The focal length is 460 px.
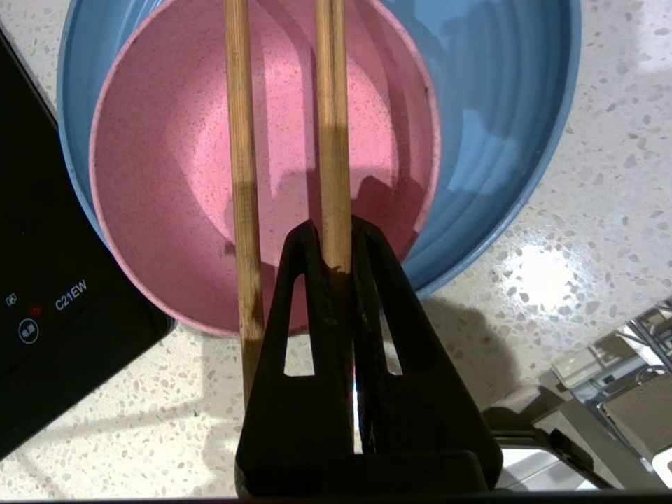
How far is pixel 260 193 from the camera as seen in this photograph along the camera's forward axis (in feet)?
0.613

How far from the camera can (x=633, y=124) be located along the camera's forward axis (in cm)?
16.7

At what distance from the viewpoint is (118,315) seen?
20.2 centimetres

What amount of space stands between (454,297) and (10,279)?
21.3cm

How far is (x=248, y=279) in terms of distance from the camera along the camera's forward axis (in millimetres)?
127

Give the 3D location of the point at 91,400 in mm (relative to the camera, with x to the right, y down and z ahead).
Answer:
(-119, 72, 211)

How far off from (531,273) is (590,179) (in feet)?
0.127

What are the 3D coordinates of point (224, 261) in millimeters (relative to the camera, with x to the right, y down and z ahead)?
(-46, 4, 185)

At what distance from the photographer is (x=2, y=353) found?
21.6cm

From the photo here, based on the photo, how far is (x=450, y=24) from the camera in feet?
0.571

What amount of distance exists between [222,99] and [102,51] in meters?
0.063

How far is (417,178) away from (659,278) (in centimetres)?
9.4

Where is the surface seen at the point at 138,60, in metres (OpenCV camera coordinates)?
(-0.066, -0.064, 0.147)

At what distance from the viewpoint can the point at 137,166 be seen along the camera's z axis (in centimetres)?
16.5

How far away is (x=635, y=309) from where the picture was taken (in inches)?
6.58

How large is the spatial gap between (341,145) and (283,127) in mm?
79

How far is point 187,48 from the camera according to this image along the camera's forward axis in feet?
0.524

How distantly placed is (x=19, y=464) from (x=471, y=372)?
0.229 meters
